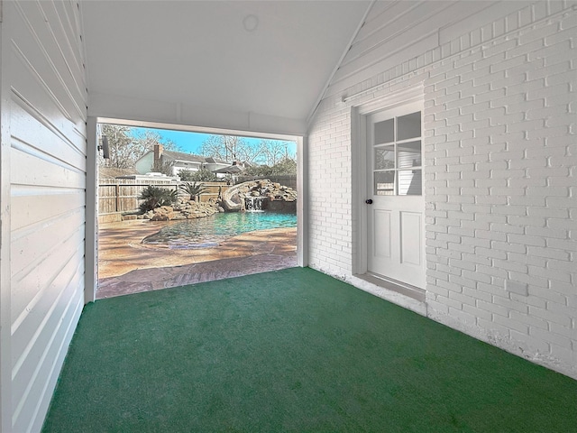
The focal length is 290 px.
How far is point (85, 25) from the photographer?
103 inches

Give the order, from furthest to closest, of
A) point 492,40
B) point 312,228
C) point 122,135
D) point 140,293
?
1. point 122,135
2. point 312,228
3. point 140,293
4. point 492,40

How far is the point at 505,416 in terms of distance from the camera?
4.99 feet

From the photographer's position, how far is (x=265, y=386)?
1.77 m

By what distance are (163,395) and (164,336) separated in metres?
0.78

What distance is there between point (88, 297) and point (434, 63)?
428cm

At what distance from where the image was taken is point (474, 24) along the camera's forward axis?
2328mm

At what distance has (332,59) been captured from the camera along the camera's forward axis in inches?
146

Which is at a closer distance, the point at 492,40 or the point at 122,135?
the point at 492,40

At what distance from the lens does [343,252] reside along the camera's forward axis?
152 inches

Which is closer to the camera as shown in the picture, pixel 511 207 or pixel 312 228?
pixel 511 207

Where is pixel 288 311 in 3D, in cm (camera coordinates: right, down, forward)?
(0, 96, 288)

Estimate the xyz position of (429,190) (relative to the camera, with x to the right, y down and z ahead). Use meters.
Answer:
(1.35, -0.25, 2.72)

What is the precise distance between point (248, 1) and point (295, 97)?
1.39 meters

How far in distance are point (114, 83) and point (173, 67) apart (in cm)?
66

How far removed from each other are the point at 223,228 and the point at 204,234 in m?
0.53

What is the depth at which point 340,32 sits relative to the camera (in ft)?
11.3

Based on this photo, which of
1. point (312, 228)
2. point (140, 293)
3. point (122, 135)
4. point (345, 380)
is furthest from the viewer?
point (122, 135)

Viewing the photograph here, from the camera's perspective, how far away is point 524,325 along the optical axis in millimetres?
2082

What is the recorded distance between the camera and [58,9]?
1754 millimetres

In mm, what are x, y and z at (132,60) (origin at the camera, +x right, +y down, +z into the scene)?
(-1613, -1613, 2957)

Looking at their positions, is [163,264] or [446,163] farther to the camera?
[163,264]

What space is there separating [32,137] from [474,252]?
302 centimetres
